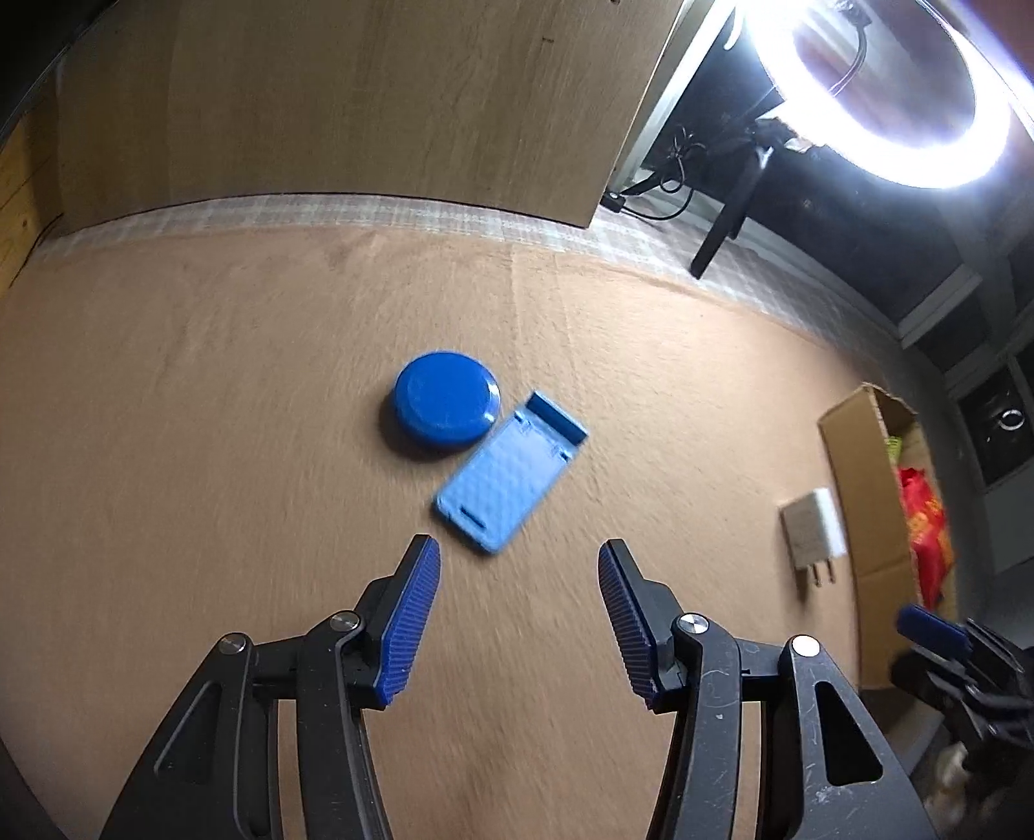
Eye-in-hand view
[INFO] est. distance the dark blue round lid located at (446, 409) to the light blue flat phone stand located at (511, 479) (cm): 4.1
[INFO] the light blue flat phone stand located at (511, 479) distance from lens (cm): 17.4
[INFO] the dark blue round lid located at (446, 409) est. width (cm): 4.8
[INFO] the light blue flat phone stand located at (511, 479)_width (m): 0.037
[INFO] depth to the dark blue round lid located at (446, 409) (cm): 17.0
